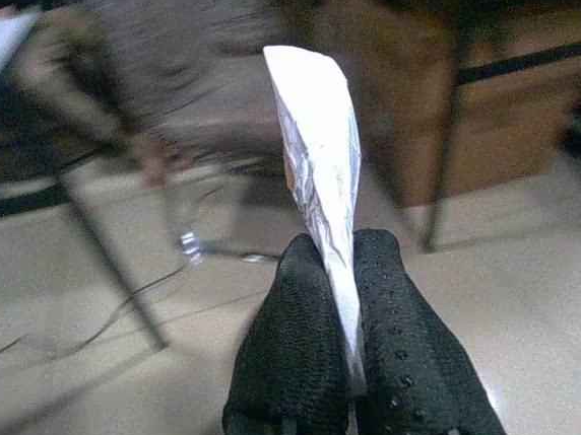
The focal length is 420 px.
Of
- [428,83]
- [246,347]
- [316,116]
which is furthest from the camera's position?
[428,83]

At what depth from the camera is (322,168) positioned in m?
0.084

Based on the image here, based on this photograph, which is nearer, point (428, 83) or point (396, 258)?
point (396, 258)

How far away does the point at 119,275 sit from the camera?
74.5 centimetres

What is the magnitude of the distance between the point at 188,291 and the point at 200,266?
0.079 meters

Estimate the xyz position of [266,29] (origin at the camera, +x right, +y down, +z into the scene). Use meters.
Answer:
(-0.065, -0.518, 1.147)

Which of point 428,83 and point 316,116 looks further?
point 428,83

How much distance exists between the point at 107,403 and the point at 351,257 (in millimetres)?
939

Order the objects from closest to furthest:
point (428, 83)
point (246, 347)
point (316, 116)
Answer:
point (246, 347)
point (316, 116)
point (428, 83)

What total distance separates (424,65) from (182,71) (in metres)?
0.523

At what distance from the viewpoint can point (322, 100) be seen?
98 millimetres

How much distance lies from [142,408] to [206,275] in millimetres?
329

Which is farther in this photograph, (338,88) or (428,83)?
(428,83)

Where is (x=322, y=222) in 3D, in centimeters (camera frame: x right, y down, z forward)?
(0.6, 0.1, 7.8)

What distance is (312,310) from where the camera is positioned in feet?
0.215

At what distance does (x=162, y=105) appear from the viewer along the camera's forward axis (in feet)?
2.831

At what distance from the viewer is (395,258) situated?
79 mm

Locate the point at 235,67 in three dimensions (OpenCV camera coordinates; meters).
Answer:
(-0.129, -0.351, 0.976)

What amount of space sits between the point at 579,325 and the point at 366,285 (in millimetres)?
1018

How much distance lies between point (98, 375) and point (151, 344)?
0.123m

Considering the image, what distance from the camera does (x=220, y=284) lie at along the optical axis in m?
1.016

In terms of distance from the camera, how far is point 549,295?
0.913 metres

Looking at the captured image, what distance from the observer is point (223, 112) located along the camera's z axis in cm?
85.2
